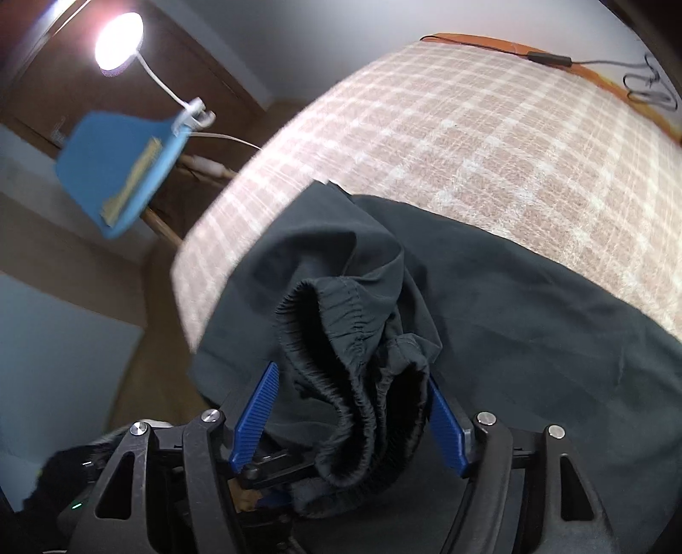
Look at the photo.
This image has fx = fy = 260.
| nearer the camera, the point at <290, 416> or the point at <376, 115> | point at <290, 416> |
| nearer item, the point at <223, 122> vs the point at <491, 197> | point at <491, 197> |
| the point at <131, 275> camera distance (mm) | 1141 |
